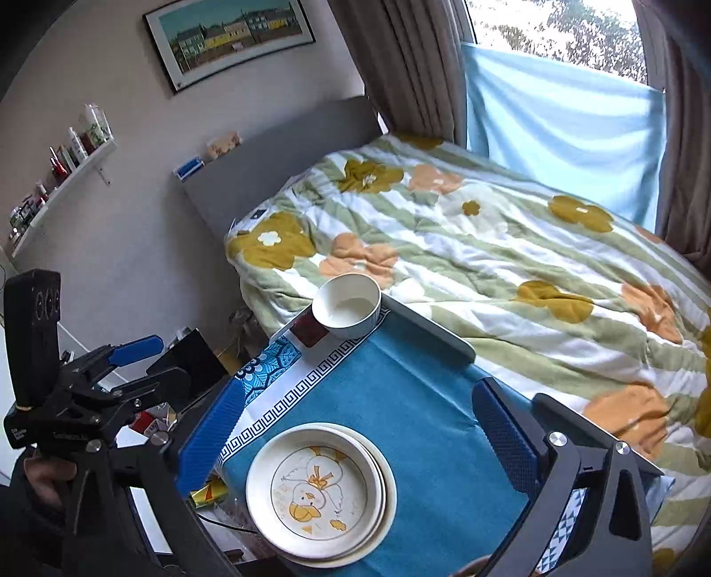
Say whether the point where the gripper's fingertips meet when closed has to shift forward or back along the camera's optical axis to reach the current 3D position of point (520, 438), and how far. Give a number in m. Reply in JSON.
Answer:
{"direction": "back", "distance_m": 0.059}

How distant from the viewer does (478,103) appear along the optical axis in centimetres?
89.2

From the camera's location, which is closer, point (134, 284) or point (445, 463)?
point (445, 463)

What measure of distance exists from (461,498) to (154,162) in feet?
3.977

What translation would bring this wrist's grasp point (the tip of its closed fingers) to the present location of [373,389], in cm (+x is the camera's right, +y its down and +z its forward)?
(2.1, 7.8, 21.6)

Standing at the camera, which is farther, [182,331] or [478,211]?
[182,331]

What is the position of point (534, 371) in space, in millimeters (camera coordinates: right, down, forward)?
(341, 132, 430)

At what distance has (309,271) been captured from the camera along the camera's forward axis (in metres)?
0.760

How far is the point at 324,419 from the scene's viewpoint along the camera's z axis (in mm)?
335

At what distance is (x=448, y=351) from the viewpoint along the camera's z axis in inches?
13.52

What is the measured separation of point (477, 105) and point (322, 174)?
79.7 cm

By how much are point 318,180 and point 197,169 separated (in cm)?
46.5

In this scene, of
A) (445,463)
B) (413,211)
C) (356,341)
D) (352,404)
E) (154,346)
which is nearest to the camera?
(154,346)

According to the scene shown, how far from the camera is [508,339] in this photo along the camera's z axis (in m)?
0.488

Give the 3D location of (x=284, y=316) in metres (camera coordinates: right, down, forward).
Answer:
(-0.174, 0.034, 0.650)

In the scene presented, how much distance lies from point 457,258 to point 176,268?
1016mm

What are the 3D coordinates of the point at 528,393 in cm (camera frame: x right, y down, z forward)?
(32.2, 17.0, 41.4)

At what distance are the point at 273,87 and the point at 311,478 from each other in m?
1.284

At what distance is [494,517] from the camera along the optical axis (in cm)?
19.6

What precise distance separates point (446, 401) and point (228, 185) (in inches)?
38.60

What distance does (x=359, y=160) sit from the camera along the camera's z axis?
40.02 inches

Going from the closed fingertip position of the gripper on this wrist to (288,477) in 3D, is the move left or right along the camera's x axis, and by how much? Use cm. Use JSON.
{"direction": "left", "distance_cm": 8.3}

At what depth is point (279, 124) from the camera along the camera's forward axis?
3.063ft

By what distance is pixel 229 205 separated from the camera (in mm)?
887

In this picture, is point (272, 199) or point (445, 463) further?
point (272, 199)

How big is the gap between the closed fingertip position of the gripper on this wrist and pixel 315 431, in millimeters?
197

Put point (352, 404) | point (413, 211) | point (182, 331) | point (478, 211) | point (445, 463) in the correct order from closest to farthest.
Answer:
point (445, 463)
point (352, 404)
point (478, 211)
point (413, 211)
point (182, 331)
